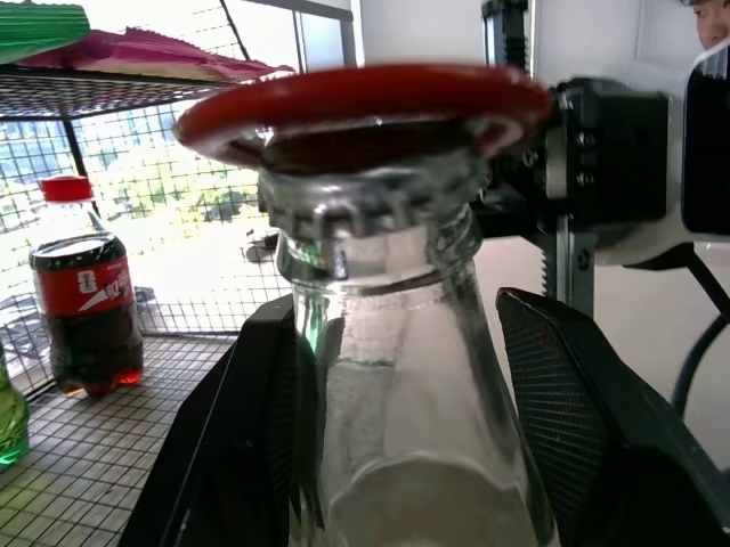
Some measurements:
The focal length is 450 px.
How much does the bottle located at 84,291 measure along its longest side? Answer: 6.0 inches.
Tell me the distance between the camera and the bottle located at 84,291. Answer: 11.8 inches.
